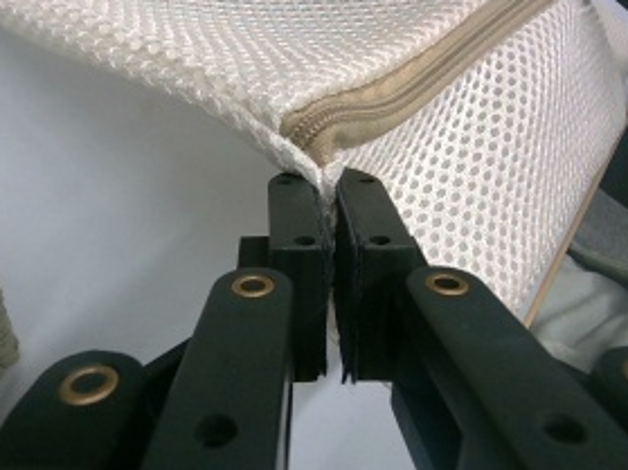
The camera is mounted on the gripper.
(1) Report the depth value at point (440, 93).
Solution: about 0.158 m
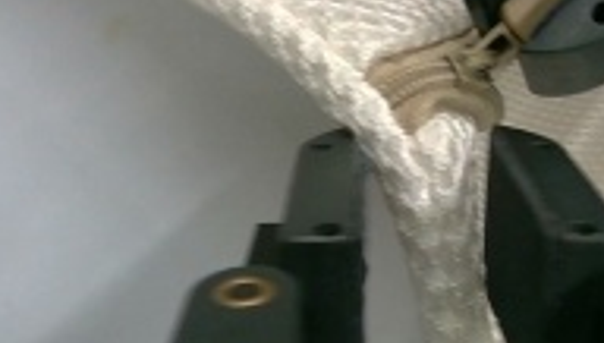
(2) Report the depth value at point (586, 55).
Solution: about 0.093 m
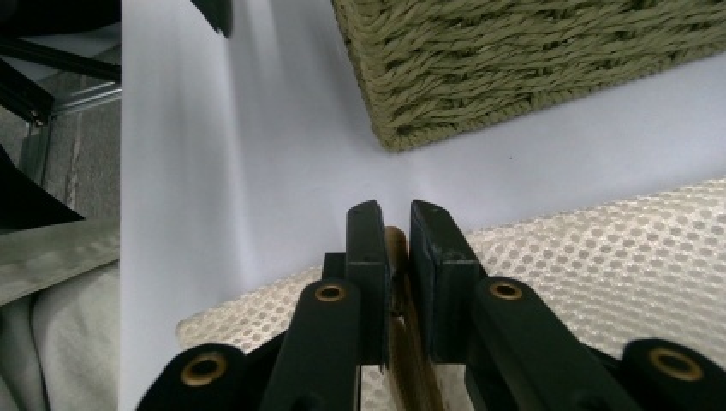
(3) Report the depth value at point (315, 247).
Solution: about 0.137 m
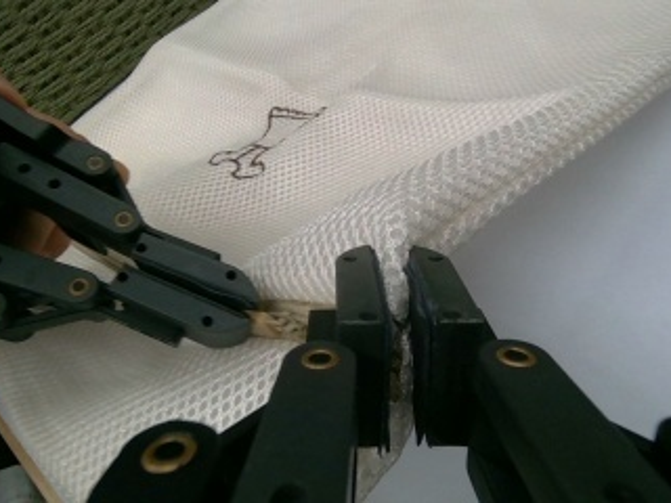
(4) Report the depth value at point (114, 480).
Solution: about 0.051 m
